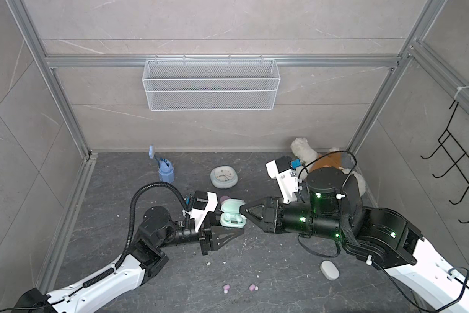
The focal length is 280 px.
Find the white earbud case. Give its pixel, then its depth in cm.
(332, 272), 85.2 cm
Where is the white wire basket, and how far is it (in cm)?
(169, 90), 95.5 cm
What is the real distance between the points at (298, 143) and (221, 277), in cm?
58.9
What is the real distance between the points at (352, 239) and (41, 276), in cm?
96.1
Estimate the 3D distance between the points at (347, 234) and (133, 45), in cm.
83.1
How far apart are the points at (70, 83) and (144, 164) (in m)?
0.406
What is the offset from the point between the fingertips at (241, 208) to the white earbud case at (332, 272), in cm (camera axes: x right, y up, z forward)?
30.9, -22.6, 26.0
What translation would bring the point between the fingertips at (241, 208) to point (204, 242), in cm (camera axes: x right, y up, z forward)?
-7.9, -7.4, 0.9
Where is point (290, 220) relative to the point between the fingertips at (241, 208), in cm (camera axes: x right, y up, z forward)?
7.5, -1.0, -9.3
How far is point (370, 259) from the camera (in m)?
0.406
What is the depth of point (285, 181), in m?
0.538
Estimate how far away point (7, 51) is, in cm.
82.0
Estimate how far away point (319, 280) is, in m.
0.872
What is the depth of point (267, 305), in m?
0.830
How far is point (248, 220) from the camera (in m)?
1.018
